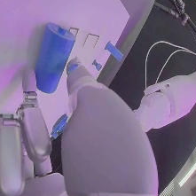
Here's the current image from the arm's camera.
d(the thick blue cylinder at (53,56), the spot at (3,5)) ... 2.3 inches.
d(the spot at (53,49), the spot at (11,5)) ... 2.0 inches.
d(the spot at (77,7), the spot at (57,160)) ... 36.3 inches.
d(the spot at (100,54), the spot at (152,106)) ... 8.0 inches.
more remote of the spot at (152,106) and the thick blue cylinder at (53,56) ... The spot at (152,106).
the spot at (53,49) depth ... 4.1 inches.
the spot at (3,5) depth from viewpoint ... 2.2 inches.
